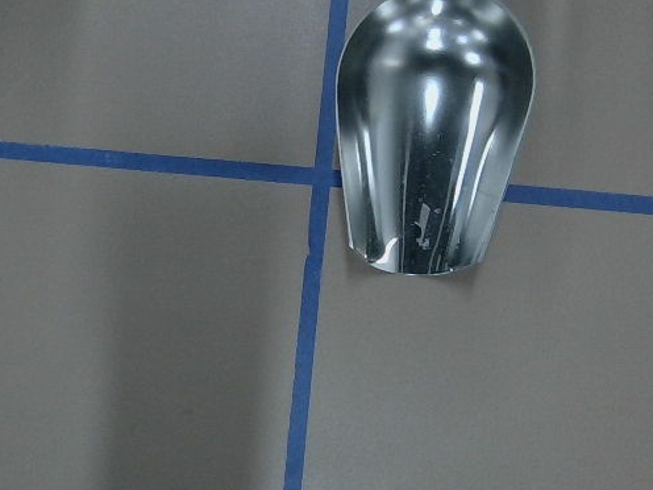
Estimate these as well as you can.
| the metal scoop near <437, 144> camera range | 30.2 centimetres |
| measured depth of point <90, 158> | 34.2 centimetres |
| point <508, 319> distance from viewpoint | 33.9 centimetres |
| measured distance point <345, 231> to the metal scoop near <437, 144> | 7.2 centimetres |
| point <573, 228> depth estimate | 33.8 centimetres |
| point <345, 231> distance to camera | 34.0 centimetres |
